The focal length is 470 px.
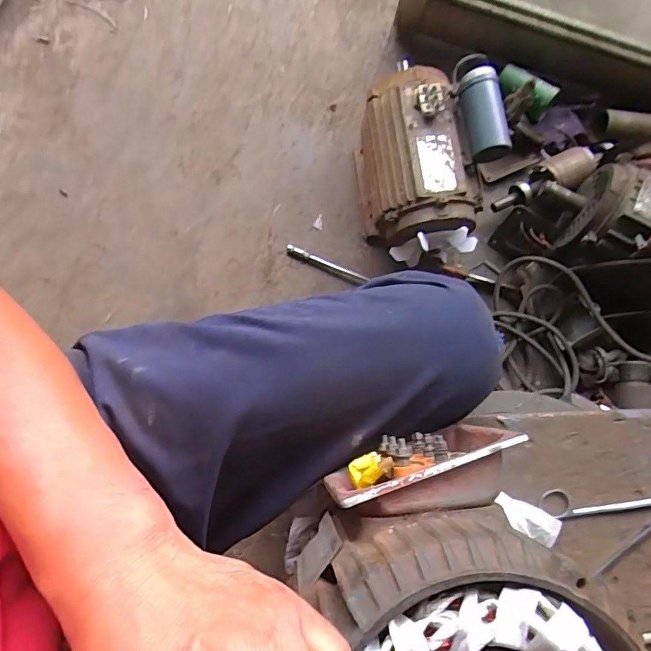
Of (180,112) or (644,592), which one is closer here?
(644,592)

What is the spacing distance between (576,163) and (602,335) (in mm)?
290

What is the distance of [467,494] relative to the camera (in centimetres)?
27.7

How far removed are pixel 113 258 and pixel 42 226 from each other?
15.4 cm

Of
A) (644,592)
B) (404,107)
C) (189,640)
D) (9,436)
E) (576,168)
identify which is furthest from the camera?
(576,168)

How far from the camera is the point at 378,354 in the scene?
1.092 feet

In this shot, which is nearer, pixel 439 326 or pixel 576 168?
pixel 439 326

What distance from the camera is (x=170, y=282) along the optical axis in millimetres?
800

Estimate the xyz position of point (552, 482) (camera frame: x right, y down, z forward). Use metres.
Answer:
(0.208, 0.144, 0.431)

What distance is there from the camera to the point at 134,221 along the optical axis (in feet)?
2.762

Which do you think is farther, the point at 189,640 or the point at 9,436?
the point at 9,436

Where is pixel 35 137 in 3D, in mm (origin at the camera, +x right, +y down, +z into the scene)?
(-514, -334, 833)

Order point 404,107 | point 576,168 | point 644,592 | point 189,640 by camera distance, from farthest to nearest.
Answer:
point 576,168
point 404,107
point 644,592
point 189,640

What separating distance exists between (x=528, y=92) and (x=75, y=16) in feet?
2.771

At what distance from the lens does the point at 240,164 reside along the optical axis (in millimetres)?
843

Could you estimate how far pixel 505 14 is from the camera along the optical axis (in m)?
0.763

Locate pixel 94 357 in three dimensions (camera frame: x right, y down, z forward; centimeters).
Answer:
(-17.2, 2.4, 34.9)

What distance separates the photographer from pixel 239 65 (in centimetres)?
88.9

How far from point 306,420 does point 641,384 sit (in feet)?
1.900

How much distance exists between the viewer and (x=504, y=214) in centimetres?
80.3

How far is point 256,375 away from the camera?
0.336m

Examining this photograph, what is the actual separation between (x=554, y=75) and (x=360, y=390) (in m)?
0.779

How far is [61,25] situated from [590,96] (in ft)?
3.189
